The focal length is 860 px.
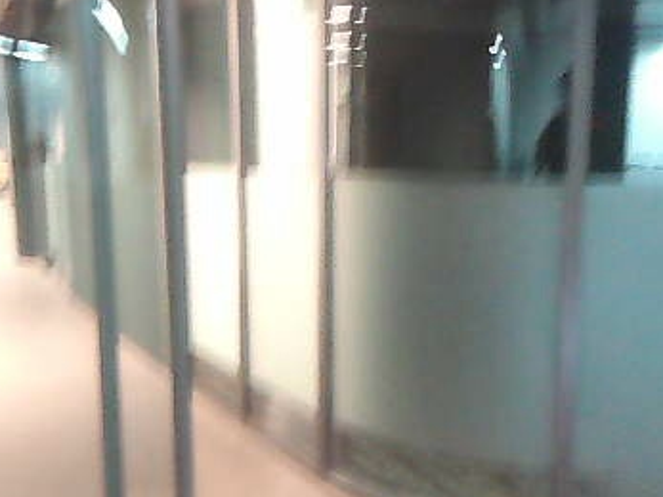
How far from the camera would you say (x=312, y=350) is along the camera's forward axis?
3237 millimetres

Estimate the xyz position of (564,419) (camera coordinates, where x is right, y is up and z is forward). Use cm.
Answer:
(72.8, -53.5, 269.2)

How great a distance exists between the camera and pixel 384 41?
300.3 centimetres

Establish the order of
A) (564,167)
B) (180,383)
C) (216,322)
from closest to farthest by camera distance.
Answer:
(180,383) → (564,167) → (216,322)

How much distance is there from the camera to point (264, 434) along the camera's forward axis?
11.871ft

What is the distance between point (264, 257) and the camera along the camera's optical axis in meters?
3.49

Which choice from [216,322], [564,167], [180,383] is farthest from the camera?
[216,322]

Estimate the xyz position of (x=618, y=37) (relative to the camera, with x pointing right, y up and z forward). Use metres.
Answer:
(0.853, 0.627, 2.649)

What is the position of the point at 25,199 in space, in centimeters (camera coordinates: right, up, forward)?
(-177.4, 28.1, 505.1)

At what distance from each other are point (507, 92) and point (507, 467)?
1.21m

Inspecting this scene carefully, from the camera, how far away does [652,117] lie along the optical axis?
266.7 cm

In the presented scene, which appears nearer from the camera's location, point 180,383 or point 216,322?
point 180,383

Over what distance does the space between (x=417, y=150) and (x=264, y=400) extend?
128.0 cm

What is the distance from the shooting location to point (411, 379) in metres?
2.88

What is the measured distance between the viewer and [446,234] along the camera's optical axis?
109.11 inches

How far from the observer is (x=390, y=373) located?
2927mm

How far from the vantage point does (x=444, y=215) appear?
9.094 ft

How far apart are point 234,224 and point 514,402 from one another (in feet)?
4.88

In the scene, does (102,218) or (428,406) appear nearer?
(102,218)

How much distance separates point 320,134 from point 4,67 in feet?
8.40

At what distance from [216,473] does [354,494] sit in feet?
1.89

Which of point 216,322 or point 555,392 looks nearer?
point 555,392

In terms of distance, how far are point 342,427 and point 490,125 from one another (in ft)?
3.81
